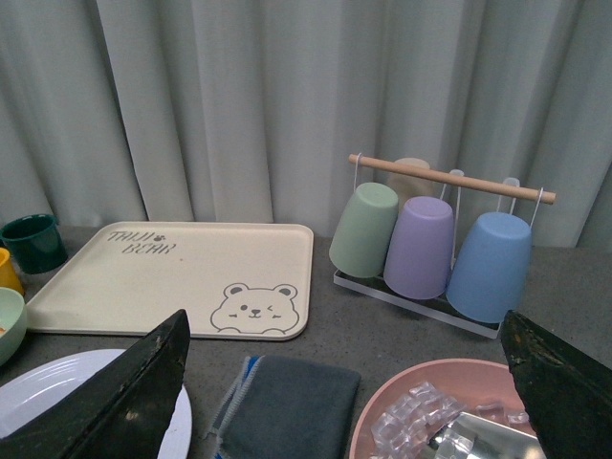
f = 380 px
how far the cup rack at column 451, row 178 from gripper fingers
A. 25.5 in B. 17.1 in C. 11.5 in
B
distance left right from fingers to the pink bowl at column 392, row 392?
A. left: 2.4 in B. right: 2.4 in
B
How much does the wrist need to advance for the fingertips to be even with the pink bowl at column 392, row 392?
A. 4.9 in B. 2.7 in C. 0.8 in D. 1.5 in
A
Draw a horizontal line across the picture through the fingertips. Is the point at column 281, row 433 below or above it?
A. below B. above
A
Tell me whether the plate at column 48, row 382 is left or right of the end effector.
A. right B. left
B
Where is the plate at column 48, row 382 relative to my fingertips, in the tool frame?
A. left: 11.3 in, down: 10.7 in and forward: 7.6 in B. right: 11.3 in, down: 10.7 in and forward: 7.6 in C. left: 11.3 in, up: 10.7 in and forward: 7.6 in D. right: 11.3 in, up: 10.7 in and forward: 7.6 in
A
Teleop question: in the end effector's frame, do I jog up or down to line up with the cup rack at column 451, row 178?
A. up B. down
B
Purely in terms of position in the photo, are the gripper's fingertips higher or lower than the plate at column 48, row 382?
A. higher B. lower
A
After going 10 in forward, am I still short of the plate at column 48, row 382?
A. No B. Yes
A
